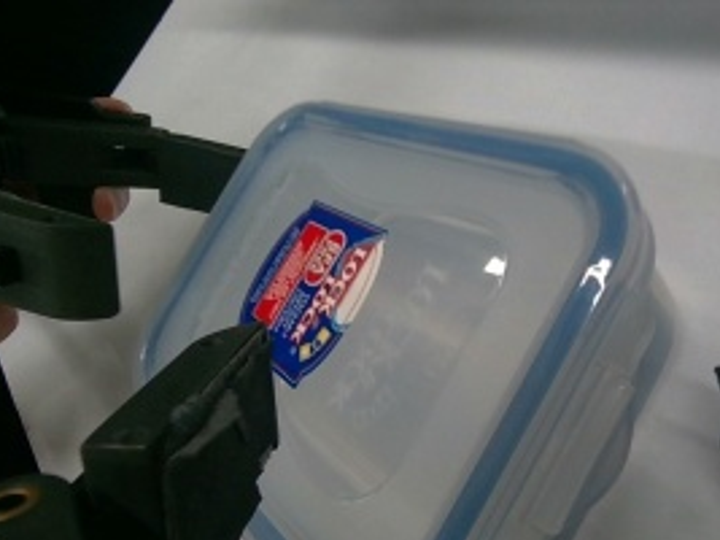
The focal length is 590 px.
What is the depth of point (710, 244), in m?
0.133
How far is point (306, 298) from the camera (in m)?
0.125
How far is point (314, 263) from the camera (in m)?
0.128
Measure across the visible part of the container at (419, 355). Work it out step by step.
True size ≈ 12.4 cm
Edges: (187, 256), (619, 472)
Apparent size = √((619 − 187)² + (472 − 256)²) = 483 px
